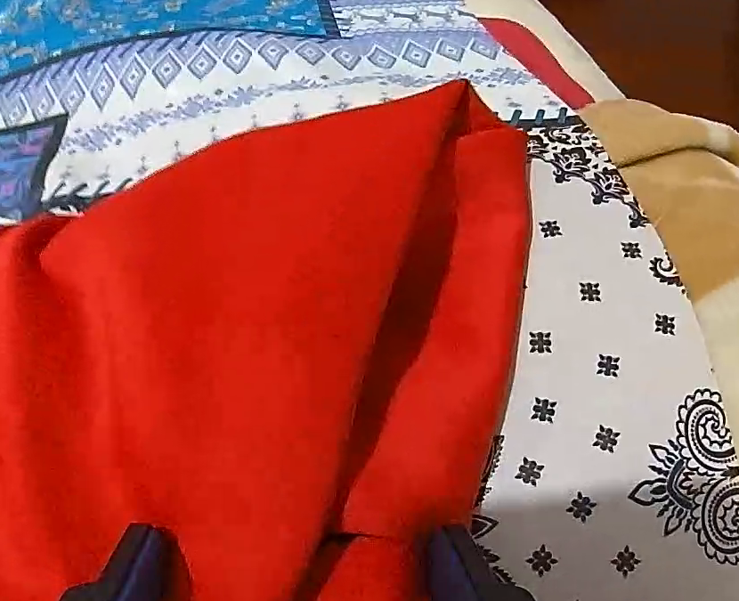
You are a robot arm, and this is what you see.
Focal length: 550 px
Query: What's the depth to the point at (696, 247)?
Result: 0.157 m
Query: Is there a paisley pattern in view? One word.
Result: Yes
Query: The red garment at (132, 367) and the point at (223, 87): distance?
Result: 0.170 m
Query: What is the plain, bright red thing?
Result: A piece of folded fabric
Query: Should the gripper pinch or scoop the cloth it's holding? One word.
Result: Pinch
Query: Now determine: the point at (223, 87) or the point at (576, 446), which is farther from the camera?
Result: the point at (223, 87)
Query: Tell me the distance from the camera to the red garment at (132, 367).
Result: 0.113 m
